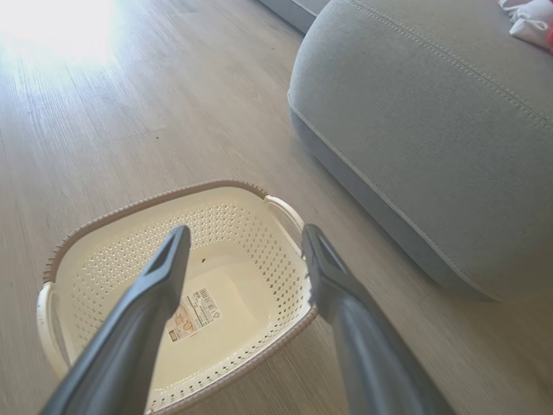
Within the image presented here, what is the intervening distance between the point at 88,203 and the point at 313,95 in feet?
1.55

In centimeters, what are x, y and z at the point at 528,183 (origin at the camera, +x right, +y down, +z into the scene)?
(29.3, -2.8, 33.8)

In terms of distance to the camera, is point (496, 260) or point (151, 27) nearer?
point (496, 260)

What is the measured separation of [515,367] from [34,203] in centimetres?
90.4

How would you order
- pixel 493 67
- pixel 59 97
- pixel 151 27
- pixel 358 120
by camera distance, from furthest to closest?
pixel 151 27
pixel 59 97
pixel 358 120
pixel 493 67

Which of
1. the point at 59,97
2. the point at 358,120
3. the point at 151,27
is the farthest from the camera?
the point at 151,27

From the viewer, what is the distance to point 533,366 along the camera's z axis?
512 mm

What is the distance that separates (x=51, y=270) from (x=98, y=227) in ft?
0.22

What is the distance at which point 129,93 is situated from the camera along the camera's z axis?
2.269 feet

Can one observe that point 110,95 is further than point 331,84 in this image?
Yes

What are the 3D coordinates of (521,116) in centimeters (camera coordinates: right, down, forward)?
(28.5, -10.7, 33.5)

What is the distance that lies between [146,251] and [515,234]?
0.49 m

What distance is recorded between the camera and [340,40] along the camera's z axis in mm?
462

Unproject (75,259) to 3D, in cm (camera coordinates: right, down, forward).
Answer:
(-23.6, 6.2, 30.9)

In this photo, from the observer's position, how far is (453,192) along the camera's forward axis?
407mm

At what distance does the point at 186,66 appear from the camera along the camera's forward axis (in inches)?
32.02

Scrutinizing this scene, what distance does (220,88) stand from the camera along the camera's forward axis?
2.578 ft

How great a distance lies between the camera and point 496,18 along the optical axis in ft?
1.35

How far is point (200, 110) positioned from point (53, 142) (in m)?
0.34

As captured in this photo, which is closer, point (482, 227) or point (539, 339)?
point (482, 227)

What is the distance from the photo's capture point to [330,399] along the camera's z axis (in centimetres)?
41.1

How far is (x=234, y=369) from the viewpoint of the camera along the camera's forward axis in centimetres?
28.0

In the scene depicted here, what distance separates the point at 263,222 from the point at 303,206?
0.20 metres
